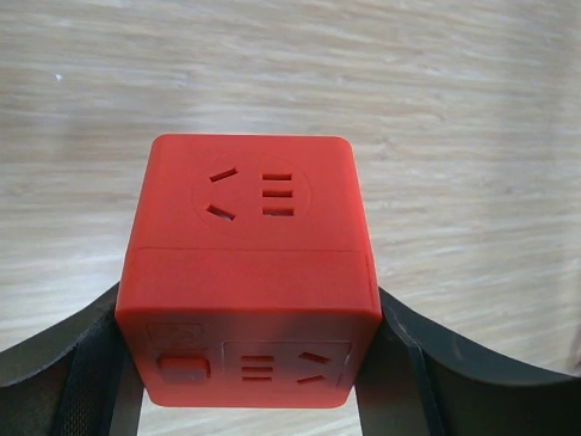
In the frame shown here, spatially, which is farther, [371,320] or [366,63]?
[366,63]

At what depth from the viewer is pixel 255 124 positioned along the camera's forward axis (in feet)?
0.924

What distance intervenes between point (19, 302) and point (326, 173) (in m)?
0.192

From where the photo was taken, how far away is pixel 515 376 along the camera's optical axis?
0.069 meters

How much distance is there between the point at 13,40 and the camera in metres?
0.213

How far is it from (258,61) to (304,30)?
0.037 metres

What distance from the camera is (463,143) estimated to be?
37.0 centimetres

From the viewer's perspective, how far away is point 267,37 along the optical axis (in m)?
0.276

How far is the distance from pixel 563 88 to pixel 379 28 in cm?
20.6

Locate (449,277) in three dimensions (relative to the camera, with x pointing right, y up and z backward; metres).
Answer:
(0.129, -0.049, -0.390)

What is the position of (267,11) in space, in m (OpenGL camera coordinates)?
(-0.013, 0.120, -0.273)

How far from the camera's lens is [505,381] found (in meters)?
0.065

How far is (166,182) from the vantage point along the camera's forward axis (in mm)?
120

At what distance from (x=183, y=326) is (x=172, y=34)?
19.5 cm

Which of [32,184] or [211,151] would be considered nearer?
[211,151]

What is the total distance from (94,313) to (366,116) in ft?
0.834

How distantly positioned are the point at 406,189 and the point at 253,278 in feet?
0.869

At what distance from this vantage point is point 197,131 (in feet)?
0.868

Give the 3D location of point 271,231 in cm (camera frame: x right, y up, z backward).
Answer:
(-0.5, -0.3, -11.3)

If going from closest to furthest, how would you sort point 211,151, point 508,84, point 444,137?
point 211,151 < point 444,137 < point 508,84

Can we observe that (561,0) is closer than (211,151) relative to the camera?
No

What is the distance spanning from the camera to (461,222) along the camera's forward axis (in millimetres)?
385

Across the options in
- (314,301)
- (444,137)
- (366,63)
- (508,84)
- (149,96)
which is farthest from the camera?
(508,84)
